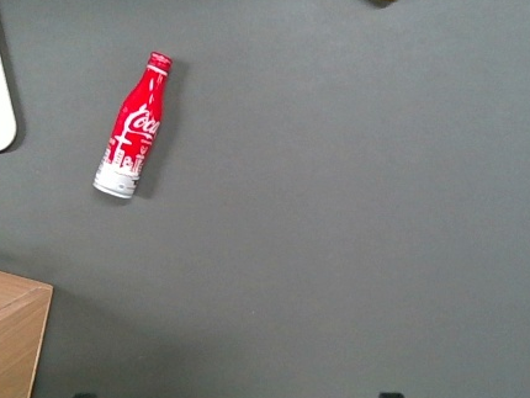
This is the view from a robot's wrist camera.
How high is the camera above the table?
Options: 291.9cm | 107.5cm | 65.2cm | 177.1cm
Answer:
65.2cm
